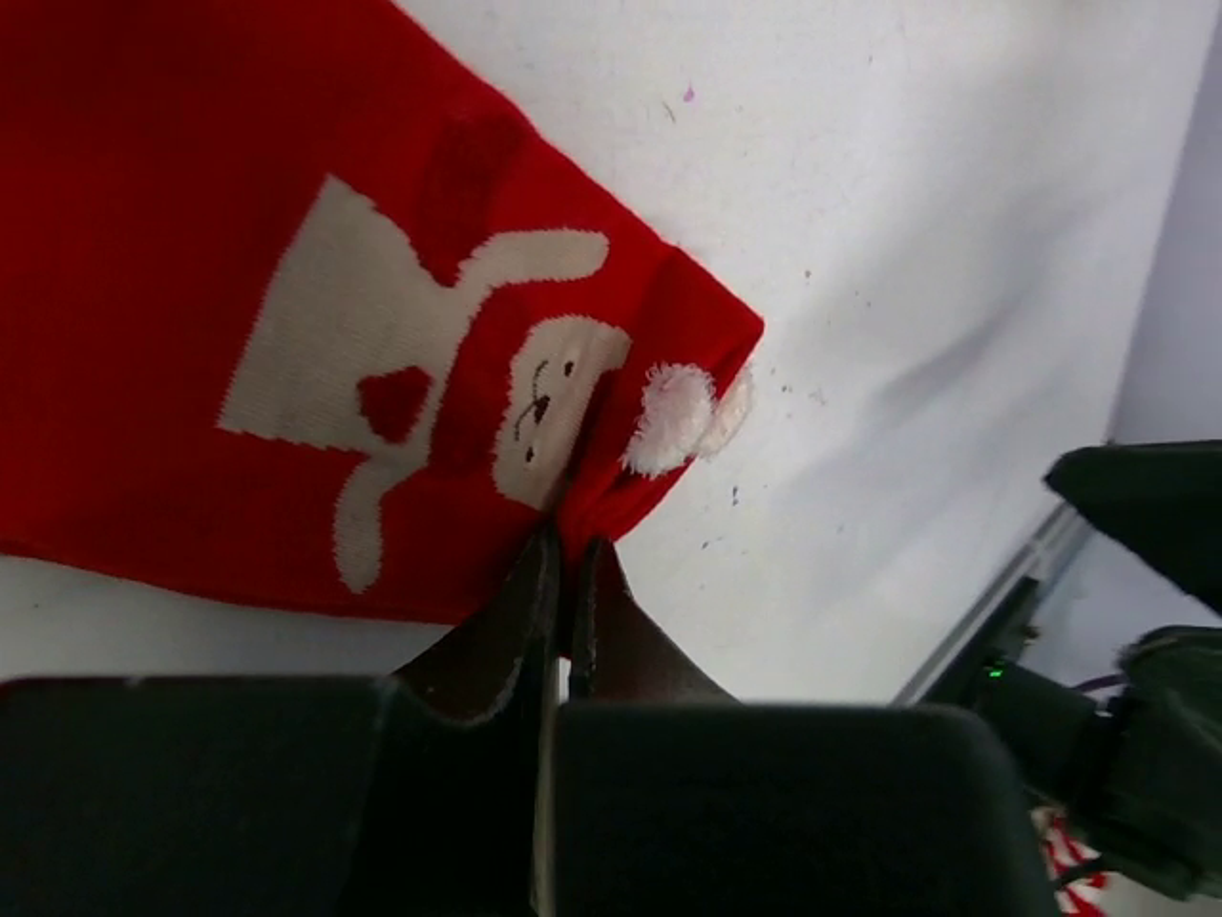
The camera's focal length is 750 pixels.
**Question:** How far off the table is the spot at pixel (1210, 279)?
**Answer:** ~2.4 cm

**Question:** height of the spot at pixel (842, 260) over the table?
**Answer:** ~0.0 cm

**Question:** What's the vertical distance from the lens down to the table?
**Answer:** ~11.0 cm

